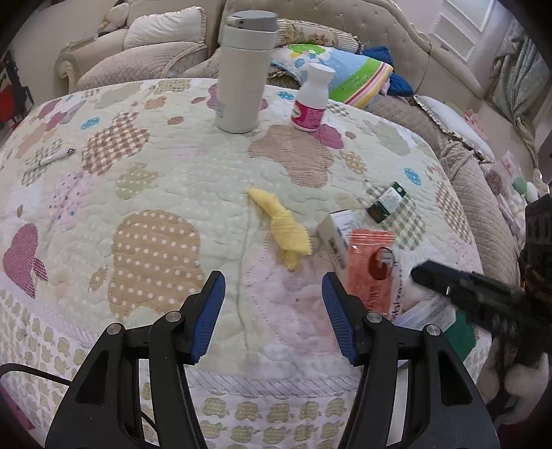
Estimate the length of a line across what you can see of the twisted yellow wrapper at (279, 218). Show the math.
Physical size ≈ 7.8 cm
Edge pixels: (265, 191), (301, 259)
Size in the image = √((301 - 265)² + (259 - 191)²) = 77 px
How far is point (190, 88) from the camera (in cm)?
33.4
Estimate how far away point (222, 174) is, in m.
0.232
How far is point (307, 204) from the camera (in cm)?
23.3
